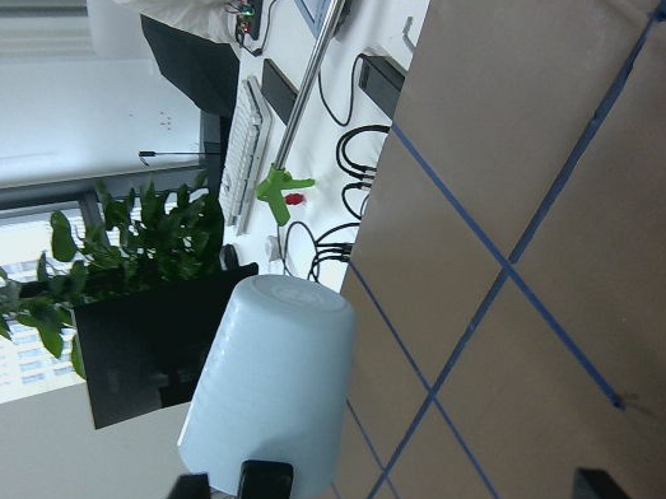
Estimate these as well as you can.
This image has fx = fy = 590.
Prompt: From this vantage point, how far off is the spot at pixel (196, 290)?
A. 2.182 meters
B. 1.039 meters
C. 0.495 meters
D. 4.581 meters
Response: B. 1.039 meters

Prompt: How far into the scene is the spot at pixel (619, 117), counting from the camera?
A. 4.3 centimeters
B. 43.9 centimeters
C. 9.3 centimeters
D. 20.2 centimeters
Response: B. 43.9 centimeters

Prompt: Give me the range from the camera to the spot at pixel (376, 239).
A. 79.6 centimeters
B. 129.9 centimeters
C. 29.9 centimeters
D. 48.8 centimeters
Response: A. 79.6 centimeters

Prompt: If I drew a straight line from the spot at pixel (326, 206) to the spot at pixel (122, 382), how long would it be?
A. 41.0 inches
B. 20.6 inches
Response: B. 20.6 inches

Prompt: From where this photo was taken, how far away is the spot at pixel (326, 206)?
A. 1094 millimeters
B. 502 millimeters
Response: A. 1094 millimeters

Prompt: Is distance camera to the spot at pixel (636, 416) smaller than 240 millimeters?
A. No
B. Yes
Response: A. No

